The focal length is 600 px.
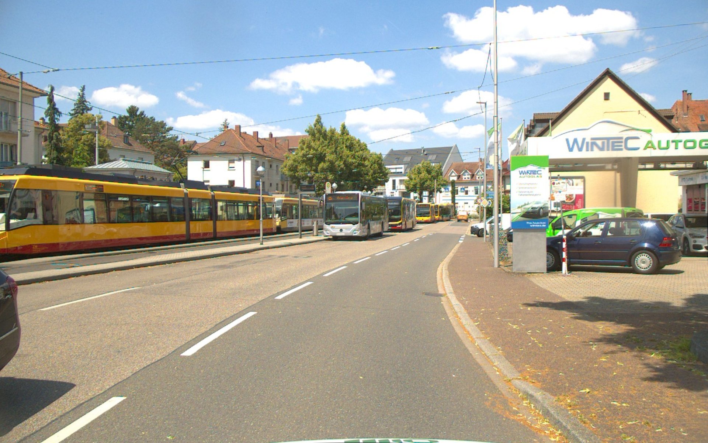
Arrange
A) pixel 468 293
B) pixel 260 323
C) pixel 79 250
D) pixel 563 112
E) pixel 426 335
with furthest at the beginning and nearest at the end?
pixel 563 112 > pixel 79 250 > pixel 468 293 > pixel 260 323 > pixel 426 335

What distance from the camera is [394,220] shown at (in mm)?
56763

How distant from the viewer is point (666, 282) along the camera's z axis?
13316 millimetres

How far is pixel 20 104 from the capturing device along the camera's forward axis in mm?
43542

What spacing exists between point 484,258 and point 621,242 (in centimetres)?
673

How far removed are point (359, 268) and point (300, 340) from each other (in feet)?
33.8

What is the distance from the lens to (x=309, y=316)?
9.34 meters

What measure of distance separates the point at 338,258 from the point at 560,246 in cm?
856

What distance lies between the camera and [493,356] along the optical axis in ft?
22.6

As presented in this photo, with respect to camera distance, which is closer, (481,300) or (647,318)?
(647,318)

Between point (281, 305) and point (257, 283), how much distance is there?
3.54m

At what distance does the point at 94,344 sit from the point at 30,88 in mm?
44575

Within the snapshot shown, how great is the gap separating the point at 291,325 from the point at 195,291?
4098 millimetres

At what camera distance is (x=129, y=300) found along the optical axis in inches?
421

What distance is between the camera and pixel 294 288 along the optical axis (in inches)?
502

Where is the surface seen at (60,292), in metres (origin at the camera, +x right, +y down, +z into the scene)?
(-5.94, 1.40, 11.80)

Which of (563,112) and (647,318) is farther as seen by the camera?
(563,112)

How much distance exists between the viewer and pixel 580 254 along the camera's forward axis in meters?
16.4

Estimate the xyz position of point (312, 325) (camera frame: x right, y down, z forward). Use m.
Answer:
(-0.69, 1.49, 8.69)

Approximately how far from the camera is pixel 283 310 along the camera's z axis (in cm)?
986

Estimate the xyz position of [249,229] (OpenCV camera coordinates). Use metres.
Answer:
(-7.75, 0.79, 41.70)

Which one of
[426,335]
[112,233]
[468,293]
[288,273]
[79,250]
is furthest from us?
[112,233]

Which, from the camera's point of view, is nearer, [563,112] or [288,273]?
[288,273]
